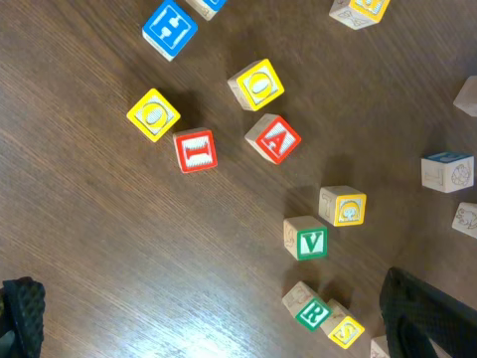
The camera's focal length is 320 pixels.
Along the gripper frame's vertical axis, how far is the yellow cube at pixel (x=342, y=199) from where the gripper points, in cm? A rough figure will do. Move the gripper 7 cm down.
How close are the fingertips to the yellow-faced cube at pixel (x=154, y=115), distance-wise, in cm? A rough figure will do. 18 cm, roughly.
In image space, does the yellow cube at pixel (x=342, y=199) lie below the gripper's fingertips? No.
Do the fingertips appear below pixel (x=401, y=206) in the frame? Yes.
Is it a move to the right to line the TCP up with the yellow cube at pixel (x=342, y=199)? Yes.
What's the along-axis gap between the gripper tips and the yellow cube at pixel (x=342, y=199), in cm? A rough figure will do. Looks like 18 cm.
